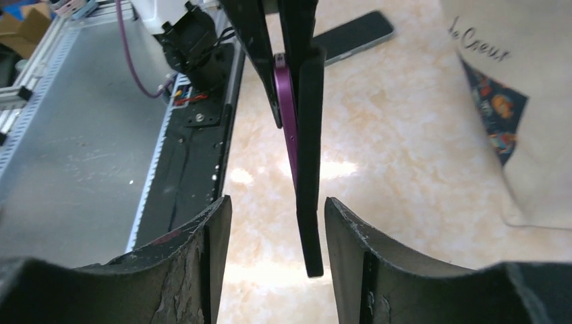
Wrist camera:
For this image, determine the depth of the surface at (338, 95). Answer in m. About 0.48 metres
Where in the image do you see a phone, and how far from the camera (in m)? (286, 115), 0.15 metres
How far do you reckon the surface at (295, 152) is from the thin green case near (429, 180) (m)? Thin green case not visible
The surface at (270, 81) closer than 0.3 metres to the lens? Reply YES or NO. YES
